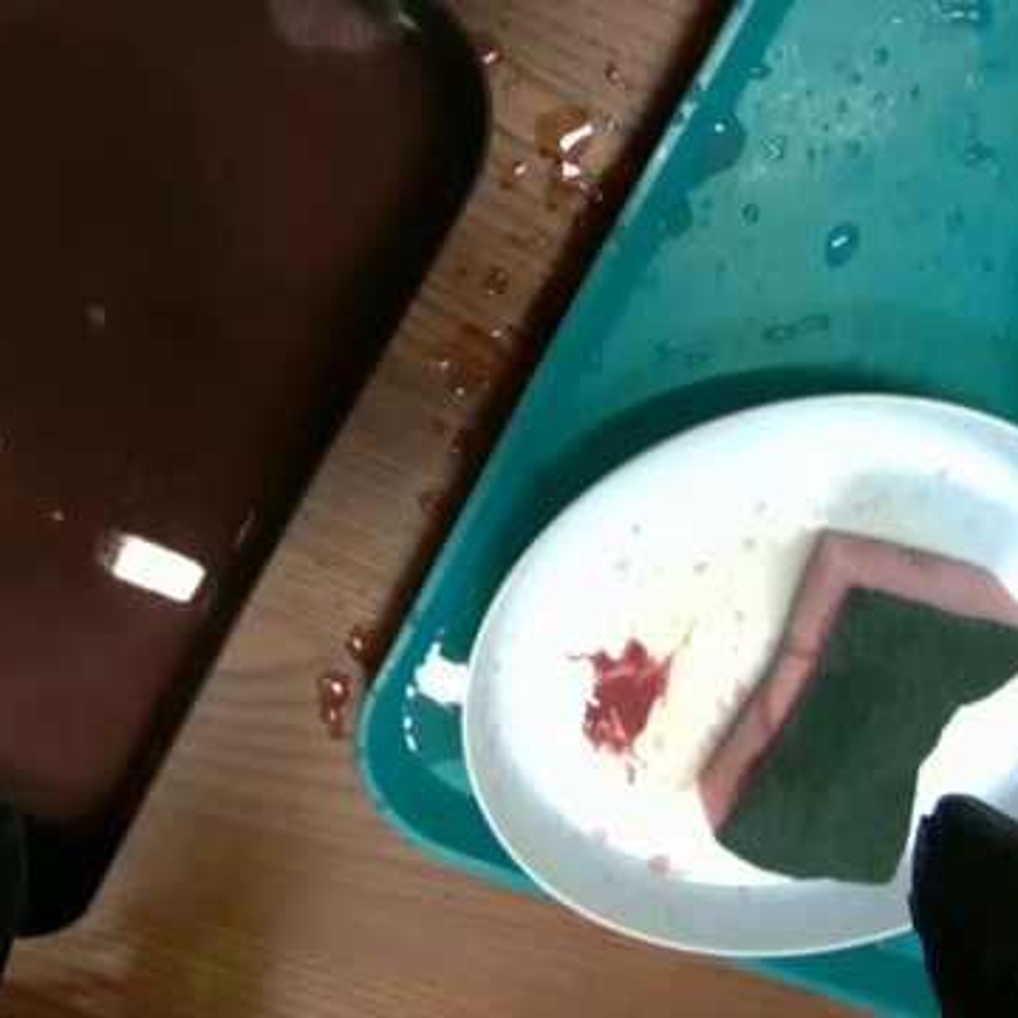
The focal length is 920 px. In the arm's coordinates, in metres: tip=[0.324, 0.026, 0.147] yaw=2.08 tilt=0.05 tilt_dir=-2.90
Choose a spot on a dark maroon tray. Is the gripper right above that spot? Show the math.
Dark maroon tray: at (4, 244)
Spot straight below the gripper: (460, 399)
Error right in the picture ~ -0.109 m
Error up in the picture ~ 0.039 m
Picture right, in the arm's axes = (cos(yaw), sin(yaw)) = (cos(2.08), sin(2.08)) = (-0.487, 0.873)
Picture up, in the arm's axes = (-sin(yaw), cos(yaw)) = (-0.873, -0.487)
Move = error right * picture right + error up * picture up = -0.109 * (-0.487, 0.873) + 0.039 * (-0.873, -0.487) = (0.019, -0.114) m
Target = tip + move = (0.324, 0.026) + (0.019, -0.114) = (0.343, -0.088) m
Distance to move = sqrt(0.019**2 + (-0.114)**2) = 0.116 m
Lined up (within 0.02 m)? 0.116 >= 0.02, so no
